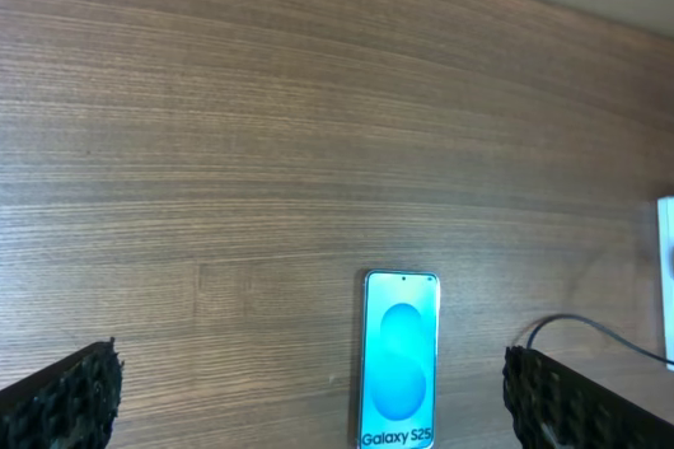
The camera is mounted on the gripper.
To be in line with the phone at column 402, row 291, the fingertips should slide 7 cm to the right.
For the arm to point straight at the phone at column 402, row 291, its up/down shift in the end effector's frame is 13 cm down.
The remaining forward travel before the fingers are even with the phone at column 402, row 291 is 21 cm.
